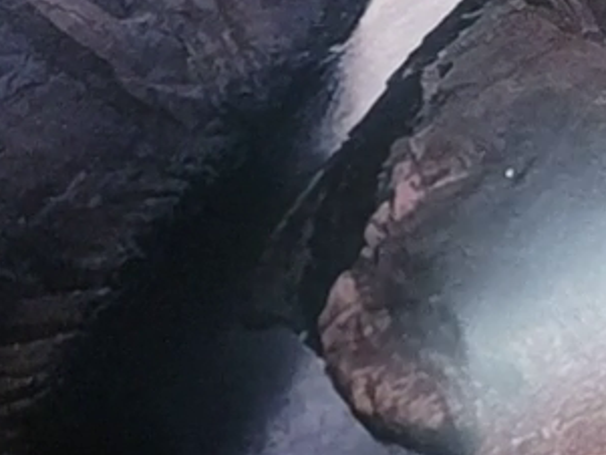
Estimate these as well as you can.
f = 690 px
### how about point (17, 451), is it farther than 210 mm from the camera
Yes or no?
No

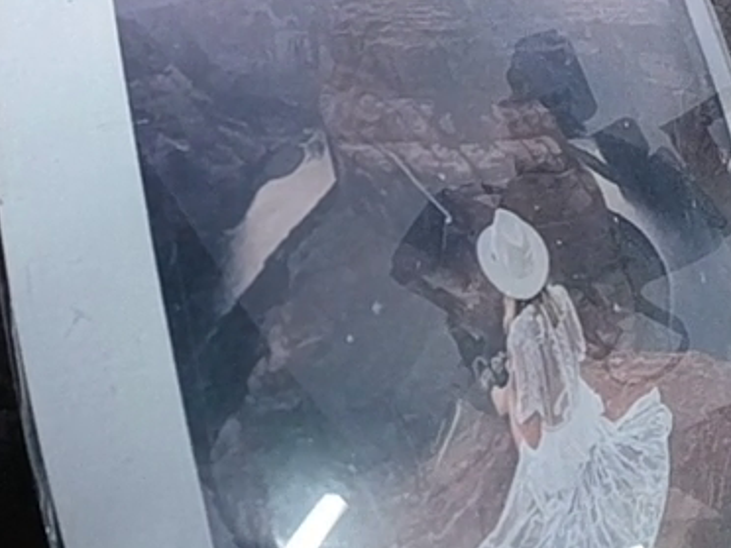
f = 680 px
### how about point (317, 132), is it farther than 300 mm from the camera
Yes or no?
No

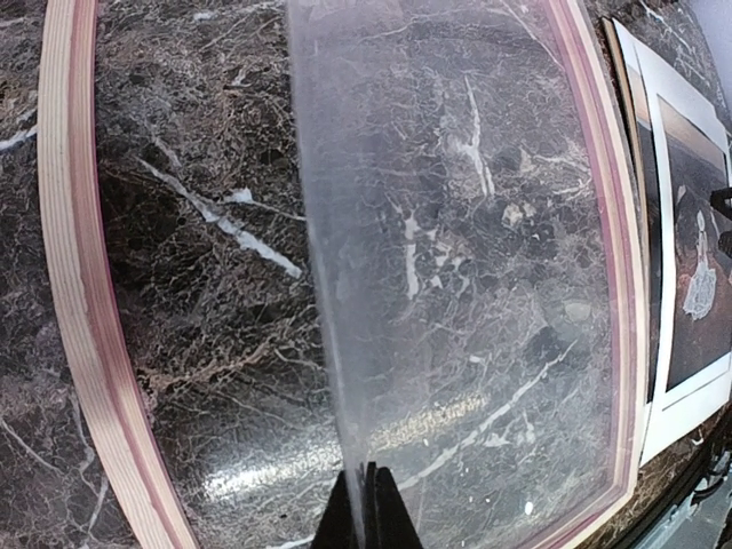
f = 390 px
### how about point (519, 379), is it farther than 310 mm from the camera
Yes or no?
No

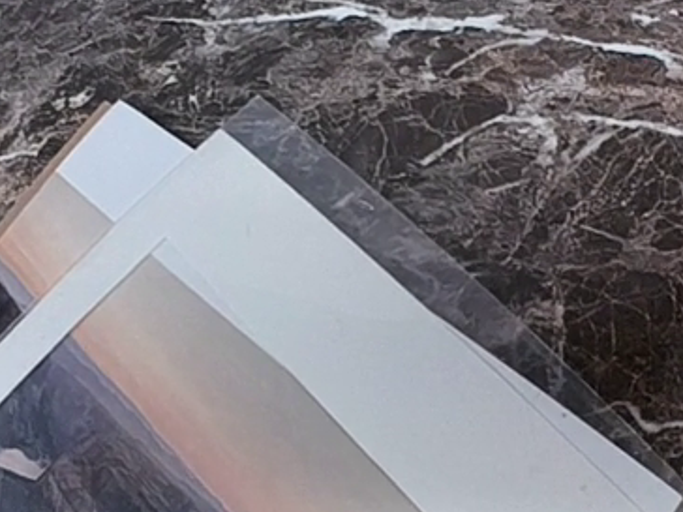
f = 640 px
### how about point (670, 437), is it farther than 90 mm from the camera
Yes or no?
Yes

